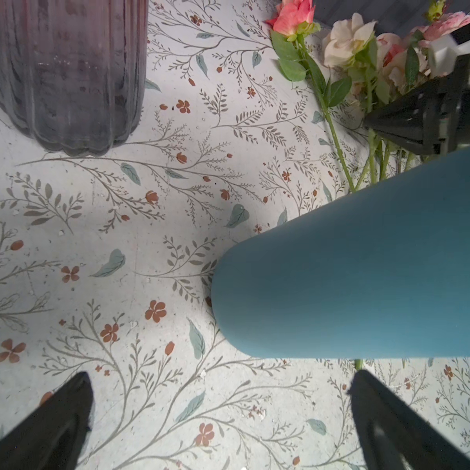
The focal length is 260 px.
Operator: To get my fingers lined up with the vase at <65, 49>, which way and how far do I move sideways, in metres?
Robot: 0.082 m left.
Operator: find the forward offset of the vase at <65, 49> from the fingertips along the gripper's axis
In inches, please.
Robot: 4.1 in.
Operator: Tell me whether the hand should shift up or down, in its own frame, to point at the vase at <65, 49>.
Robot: Up.
